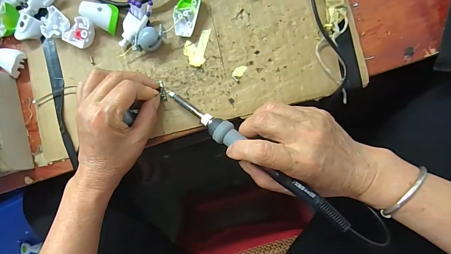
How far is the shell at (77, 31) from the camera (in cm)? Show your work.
Edge pixels: (87, 19), (68, 43)
Physical span ~ 3.6 cm
Span in the image = sqrt((87 - 68)**2 + (43 - 19)**2) = 31 px
Focal length ~ 270 px
Distance = focal length * physical span / span in the image = 270 * 3.6 / 31 = 31.4 cm
